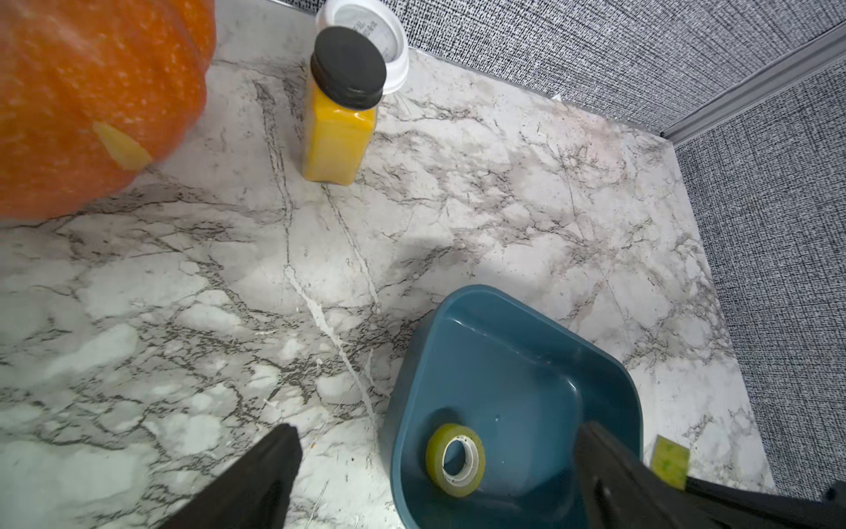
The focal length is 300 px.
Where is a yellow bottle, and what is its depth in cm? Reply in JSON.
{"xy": [348, 63], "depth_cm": 16.7}
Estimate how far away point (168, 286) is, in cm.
19.0
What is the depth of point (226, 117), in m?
0.227
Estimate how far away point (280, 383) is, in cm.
20.8
